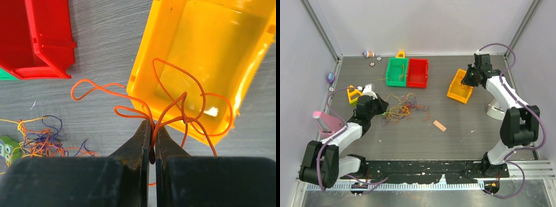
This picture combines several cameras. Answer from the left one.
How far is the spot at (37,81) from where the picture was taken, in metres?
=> Looks like 0.399 m.
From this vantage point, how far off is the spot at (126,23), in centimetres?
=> The spot at (126,23) sits about 28.9 cm away.
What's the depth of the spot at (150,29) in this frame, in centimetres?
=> Roughly 19.6 cm from the viewpoint.
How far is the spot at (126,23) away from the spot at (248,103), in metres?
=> 0.212 m
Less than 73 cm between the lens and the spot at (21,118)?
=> Yes.
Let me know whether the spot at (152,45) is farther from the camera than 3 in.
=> Yes.
